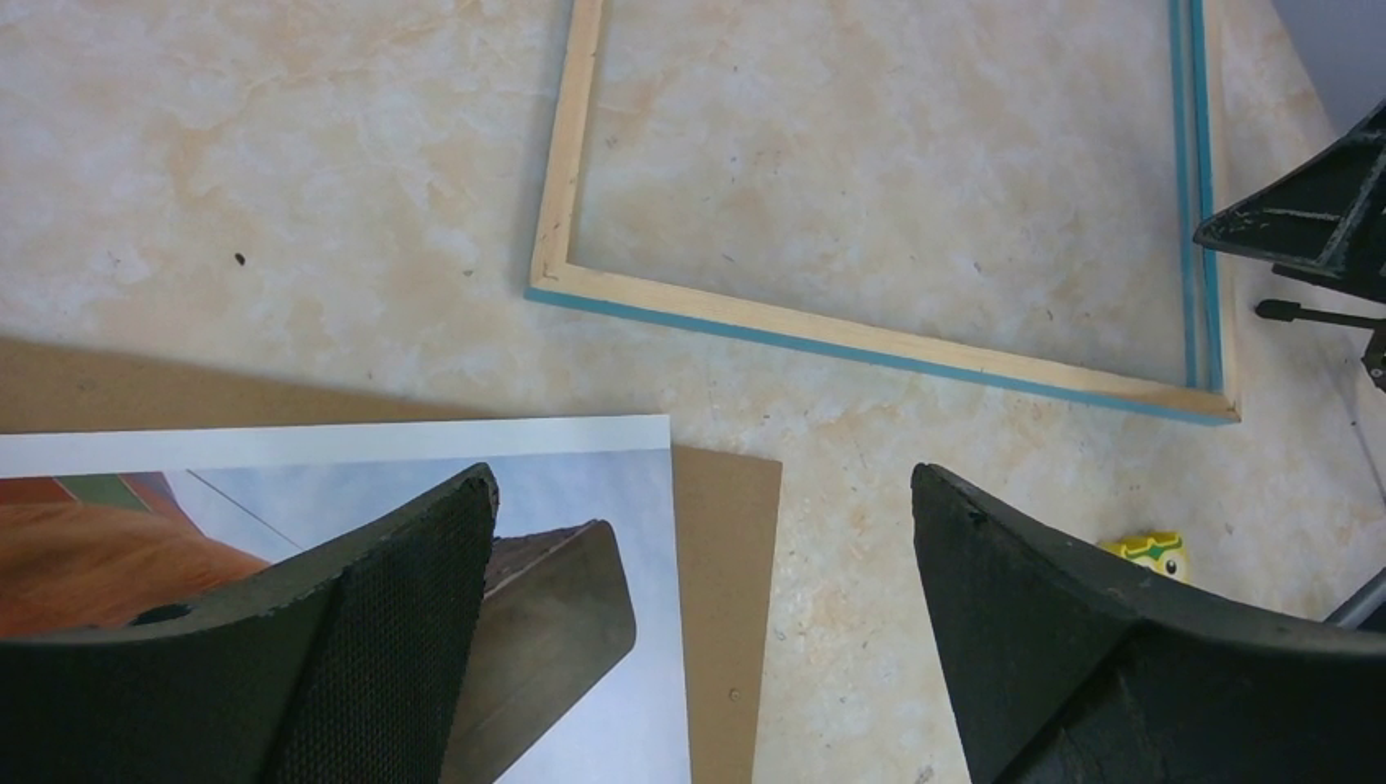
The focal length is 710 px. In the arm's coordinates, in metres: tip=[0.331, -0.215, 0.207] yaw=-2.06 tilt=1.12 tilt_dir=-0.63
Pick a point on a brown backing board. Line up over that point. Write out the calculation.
Brown backing board: pixel (74, 391)
Where the gripper would land: (587, 523)
Error right in the image ≈ -0.202 m
Error up in the image ≈ 0.045 m
Image right, in the arm's axes = (cos(yaw), sin(yaw)) = (cos(-2.06), sin(-2.06)) = (-0.470, -0.883)
Image up, in the arm's axes = (-sin(yaw), cos(yaw)) = (0.883, -0.470)
Move = error right * image right + error up * image up = -0.202 * (-0.470, -0.883) + 0.045 * (0.883, -0.470) = (0.135, 0.157) m
New position = tip + move = (0.331, -0.215) + (0.135, 0.157) = (0.466, -0.058) m
Length of the move = sqrt(0.135^2 + 0.157^2) = 0.207 m
Lined up already (within 0.02 m)? 0.207 >= 0.02, so no
